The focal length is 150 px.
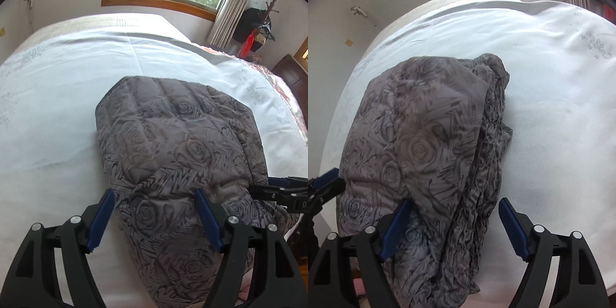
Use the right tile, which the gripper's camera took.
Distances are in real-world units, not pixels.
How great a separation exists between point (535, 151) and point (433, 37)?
0.445 metres

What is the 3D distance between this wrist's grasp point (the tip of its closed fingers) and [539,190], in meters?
0.102

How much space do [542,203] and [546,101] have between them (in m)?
0.137

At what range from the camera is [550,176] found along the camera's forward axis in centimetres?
15.2

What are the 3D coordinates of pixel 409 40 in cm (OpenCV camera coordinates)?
(-19.5, -44.9, 41.2)

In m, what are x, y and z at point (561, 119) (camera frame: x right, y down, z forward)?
(0.136, -0.048, 0.162)

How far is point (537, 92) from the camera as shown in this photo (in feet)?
0.589

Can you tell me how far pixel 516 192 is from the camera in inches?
6.41

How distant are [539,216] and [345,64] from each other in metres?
1.808

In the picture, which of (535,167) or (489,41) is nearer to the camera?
(535,167)

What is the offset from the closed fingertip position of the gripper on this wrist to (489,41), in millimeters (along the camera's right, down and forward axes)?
(73, -294, 124)

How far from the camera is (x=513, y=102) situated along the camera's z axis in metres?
0.189

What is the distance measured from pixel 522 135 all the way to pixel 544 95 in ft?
0.247

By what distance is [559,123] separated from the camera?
162mm

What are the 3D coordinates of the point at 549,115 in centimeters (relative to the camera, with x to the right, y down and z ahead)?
(12.0, -5.3, 16.8)

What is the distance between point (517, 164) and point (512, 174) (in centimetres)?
1.4

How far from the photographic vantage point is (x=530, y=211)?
0.495ft

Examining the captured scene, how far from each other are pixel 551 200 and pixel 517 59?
0.232m

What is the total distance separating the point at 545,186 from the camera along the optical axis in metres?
0.151

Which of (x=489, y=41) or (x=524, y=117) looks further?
(x=489, y=41)

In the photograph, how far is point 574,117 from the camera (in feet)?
0.508

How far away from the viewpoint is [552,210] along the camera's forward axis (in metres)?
0.140
